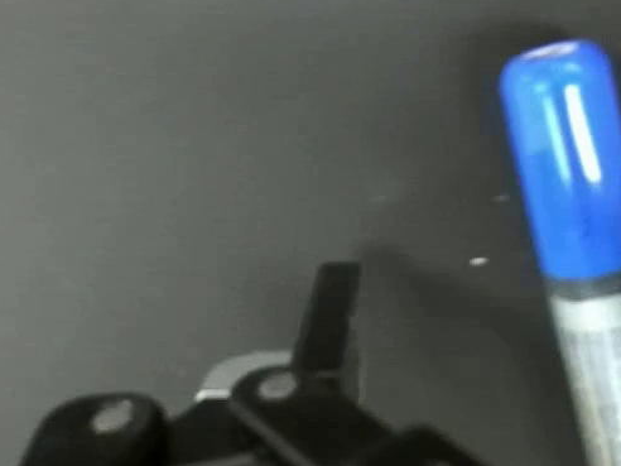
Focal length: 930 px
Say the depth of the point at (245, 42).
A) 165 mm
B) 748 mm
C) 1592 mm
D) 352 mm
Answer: A
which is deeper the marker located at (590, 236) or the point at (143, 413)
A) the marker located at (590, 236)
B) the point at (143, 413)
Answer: A
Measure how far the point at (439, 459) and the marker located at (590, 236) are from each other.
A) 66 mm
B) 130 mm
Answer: A
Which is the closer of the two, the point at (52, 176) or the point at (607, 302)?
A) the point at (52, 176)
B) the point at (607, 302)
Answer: B
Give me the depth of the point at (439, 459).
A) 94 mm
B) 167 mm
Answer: A
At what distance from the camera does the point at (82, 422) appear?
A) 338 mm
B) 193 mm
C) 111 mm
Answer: C
